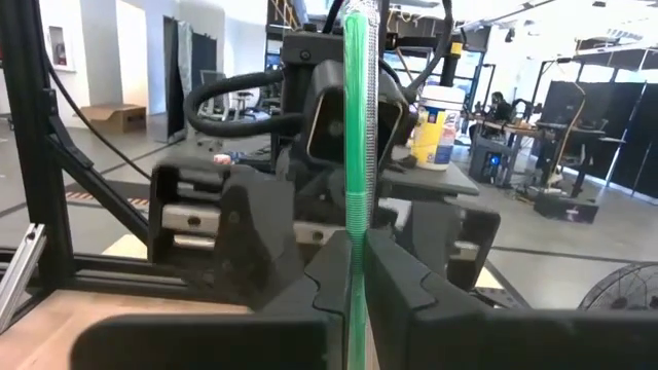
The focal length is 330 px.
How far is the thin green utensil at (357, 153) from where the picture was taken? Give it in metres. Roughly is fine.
0.1 m.
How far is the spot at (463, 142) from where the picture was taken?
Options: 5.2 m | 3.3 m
5.2 m
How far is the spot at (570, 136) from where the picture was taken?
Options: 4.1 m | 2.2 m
4.1 m
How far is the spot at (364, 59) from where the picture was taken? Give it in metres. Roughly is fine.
0.1 m.
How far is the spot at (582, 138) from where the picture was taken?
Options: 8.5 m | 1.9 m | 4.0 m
4.0 m
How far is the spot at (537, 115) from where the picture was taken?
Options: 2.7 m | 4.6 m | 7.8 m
4.6 m
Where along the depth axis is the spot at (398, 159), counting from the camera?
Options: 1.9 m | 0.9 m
0.9 m
